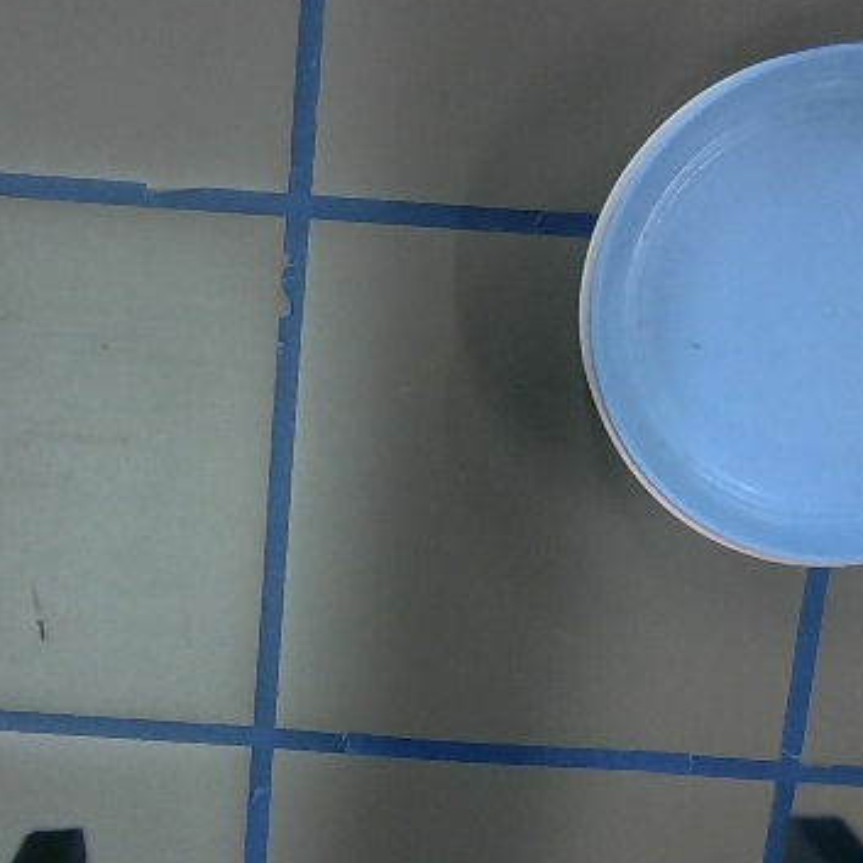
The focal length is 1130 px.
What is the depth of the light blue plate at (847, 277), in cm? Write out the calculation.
Actual size ≈ 20.9 cm
Edge pixels: (845, 45), (845, 563)
Size in pixels = 563 − 45 = 518 px
Distance = focal length × actual size / size in pixels = 1130 × 20.9 / 518 = 45.6 cm
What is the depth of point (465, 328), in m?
0.49
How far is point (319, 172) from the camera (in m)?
0.47
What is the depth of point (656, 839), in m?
0.53
